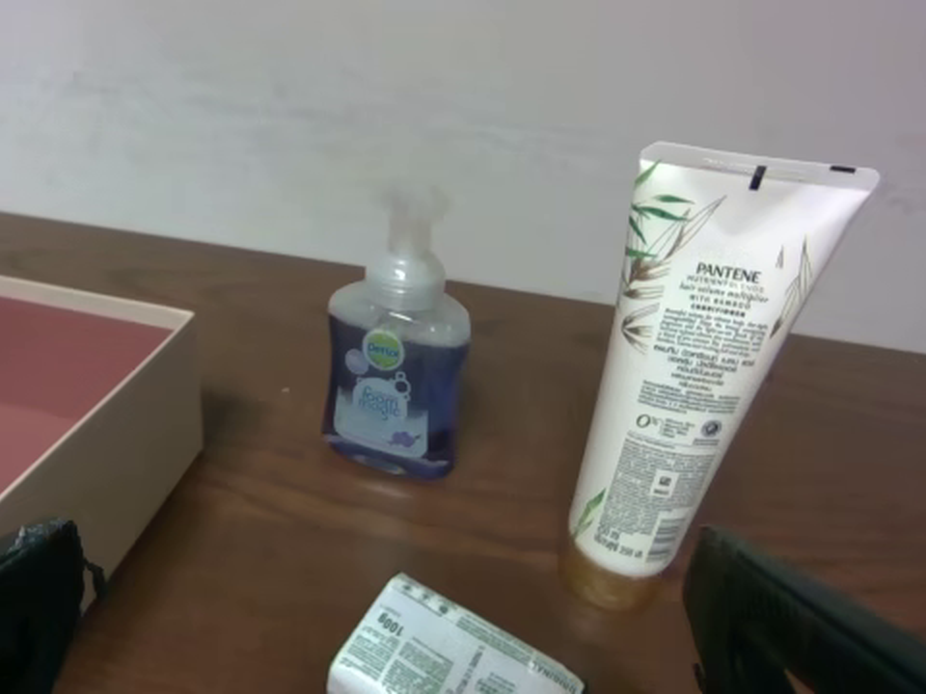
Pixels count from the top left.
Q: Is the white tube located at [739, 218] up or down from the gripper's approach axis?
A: up
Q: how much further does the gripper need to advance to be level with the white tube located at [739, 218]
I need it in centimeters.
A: about 14.6 centimeters
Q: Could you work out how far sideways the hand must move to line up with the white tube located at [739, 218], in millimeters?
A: 127 millimeters right
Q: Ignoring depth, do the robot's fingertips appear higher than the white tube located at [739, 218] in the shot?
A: no
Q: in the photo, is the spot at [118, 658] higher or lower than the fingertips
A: lower
